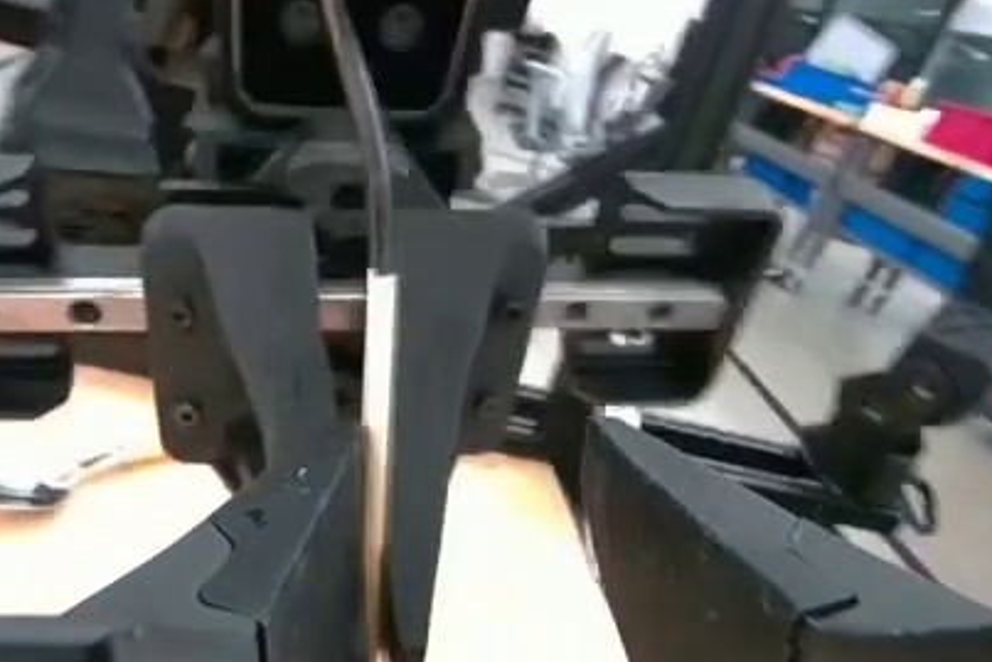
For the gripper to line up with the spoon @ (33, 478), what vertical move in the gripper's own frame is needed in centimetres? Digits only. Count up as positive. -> -15.0
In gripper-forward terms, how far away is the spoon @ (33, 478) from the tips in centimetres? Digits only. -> 24.5
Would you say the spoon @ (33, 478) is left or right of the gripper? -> left
